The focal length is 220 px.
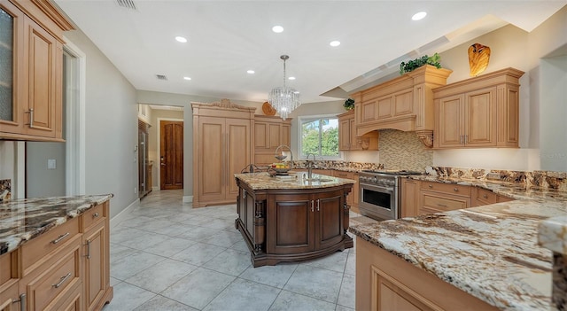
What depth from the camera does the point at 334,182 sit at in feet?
8.54

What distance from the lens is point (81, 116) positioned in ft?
9.02

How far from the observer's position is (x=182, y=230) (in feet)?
11.3

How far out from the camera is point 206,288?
1983 millimetres

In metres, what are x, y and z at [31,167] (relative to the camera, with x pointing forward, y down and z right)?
(2.41, 0.13, -2.71)

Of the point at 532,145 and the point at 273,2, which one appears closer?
the point at 273,2

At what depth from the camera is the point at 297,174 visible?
11.6 ft

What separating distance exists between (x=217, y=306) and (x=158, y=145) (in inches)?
267

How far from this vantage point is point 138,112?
530cm

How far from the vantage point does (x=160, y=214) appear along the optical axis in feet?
14.4

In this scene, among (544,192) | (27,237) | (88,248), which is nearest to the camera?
(27,237)

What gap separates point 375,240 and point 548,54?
322 centimetres

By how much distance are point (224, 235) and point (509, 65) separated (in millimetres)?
4404

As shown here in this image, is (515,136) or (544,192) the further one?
(515,136)

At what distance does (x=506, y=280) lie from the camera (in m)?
0.56

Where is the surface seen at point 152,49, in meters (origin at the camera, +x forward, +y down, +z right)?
(3.17, -1.50, -1.84)

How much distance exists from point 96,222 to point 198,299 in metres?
0.97

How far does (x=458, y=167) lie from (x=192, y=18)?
413 cm

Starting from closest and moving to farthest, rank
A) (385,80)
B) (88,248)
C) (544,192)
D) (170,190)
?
(88,248)
(544,192)
(385,80)
(170,190)

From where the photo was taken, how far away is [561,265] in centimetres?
38

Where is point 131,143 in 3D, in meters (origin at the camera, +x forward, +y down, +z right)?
(4.68, -0.24, -3.17)

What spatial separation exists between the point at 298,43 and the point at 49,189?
345 centimetres

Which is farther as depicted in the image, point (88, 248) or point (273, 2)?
point (273, 2)
